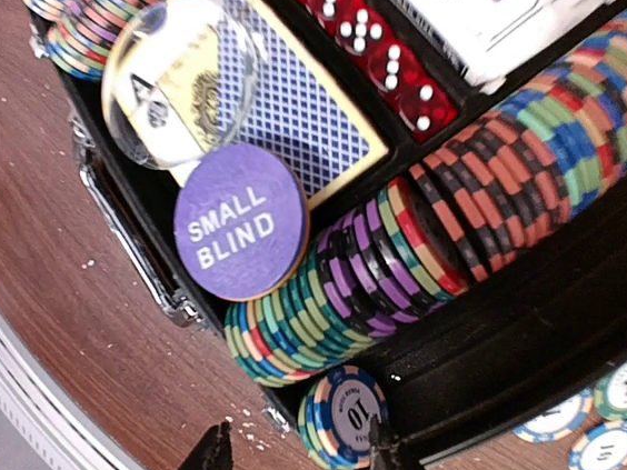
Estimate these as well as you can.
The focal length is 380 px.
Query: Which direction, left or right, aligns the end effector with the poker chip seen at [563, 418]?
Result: Right
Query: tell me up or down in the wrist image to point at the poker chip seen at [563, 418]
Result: Down
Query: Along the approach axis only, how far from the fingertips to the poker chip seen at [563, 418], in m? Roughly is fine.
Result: 0.02m
